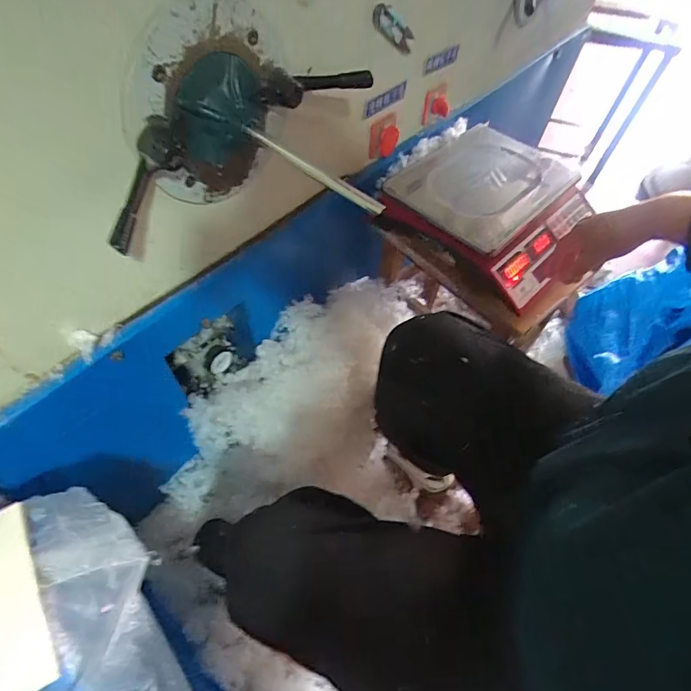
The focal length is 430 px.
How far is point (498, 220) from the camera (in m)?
0.716
